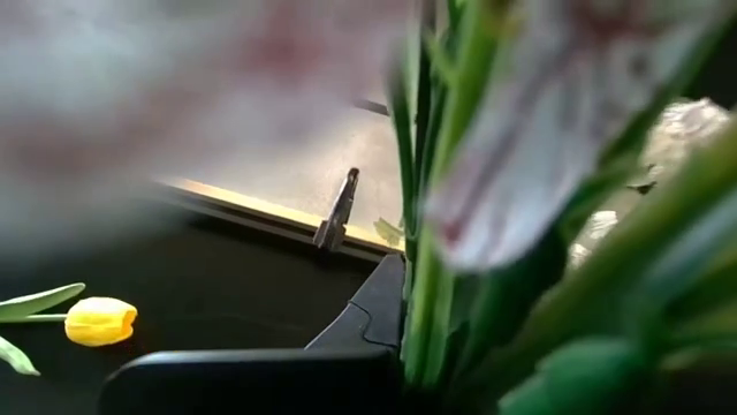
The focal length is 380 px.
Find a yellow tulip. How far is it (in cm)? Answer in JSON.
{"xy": [98, 323], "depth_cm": 26.2}
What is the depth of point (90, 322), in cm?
26.0
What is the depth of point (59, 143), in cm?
36.7
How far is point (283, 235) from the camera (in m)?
0.358
